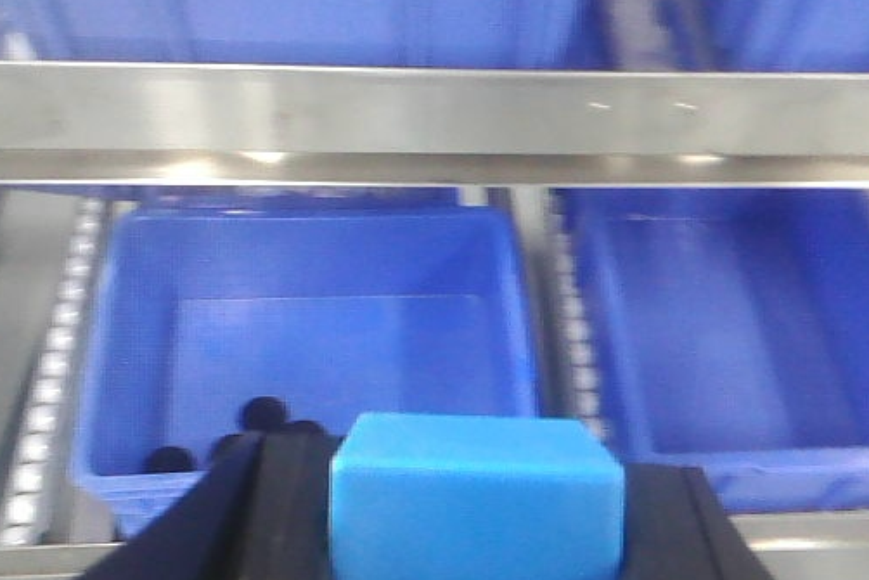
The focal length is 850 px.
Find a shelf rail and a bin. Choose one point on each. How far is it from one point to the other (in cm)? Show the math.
Shelf rail: pixel (476, 118), depth: about 52.9 cm
Bin: pixel (317, 341), depth: about 97.7 cm
Offset in the image plane: about 22.5 cm
Depth offset = 97.7 - 52.9 = 44.8 cm
Straight-line distance = sqrt(offset in the image plane^2 + depth offset^2) = sqrt(22.5^2 + 44.8^2) = 50.1 cm
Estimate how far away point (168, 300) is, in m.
0.886
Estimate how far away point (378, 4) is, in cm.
51.5
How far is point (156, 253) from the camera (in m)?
0.879
